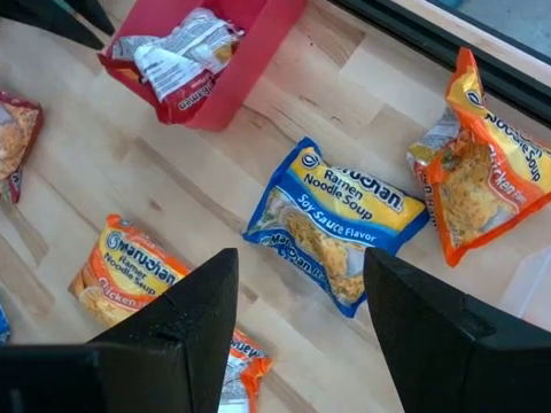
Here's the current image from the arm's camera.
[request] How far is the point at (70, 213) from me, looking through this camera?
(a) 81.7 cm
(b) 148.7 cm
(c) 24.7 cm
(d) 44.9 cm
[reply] d
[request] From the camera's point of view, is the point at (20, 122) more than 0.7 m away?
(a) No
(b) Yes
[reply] a
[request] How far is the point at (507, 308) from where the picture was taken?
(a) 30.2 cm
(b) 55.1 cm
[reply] a
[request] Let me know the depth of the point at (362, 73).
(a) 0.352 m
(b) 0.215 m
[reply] a
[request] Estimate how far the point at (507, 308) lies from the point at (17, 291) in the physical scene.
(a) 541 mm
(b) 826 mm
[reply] a
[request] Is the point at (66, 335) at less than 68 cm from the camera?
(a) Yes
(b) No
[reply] a
